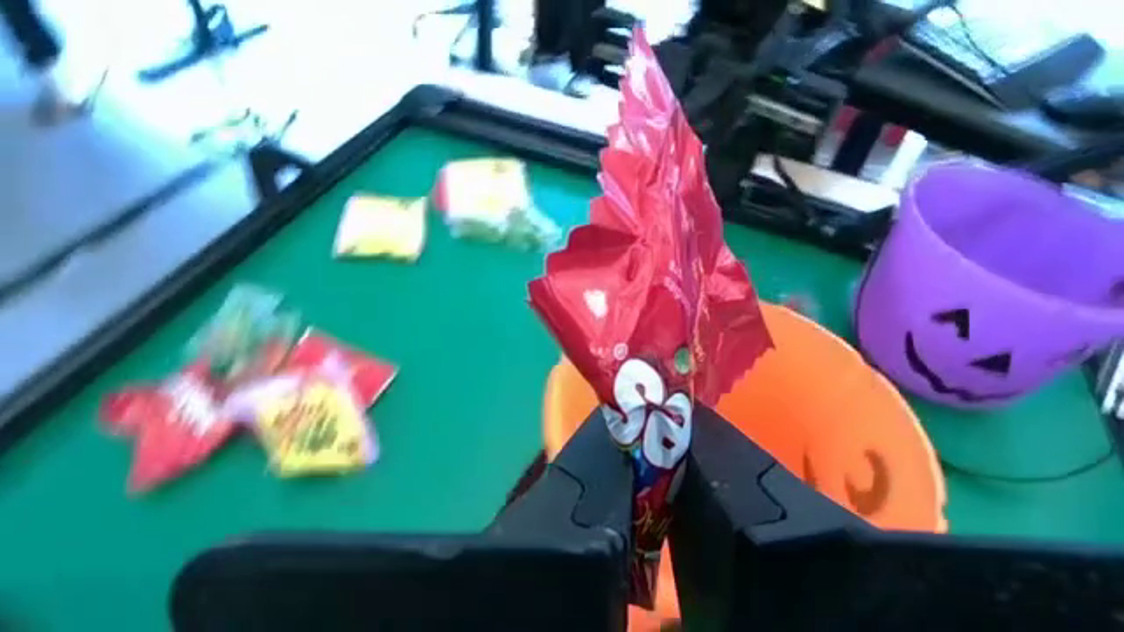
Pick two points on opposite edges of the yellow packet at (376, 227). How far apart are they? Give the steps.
Physical size ≈ 7.6 cm
Edge pixels: (339, 225), (424, 230)
Size in the image = sqrt((424 - 339)^2 + (230 - 225)^2) = 85 px
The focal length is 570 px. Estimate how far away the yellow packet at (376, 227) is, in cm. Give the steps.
Depth = focal length * physical size / size in the image = 570 * 7.6 / 85 = 51.0 cm
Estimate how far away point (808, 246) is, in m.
0.58
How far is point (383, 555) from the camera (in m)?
0.04
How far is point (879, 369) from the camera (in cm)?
45.9
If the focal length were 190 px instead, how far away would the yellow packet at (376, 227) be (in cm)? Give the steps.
Depth = focal length * physical size / size in the image = 190 * 7.6 / 85 = 17.0 cm
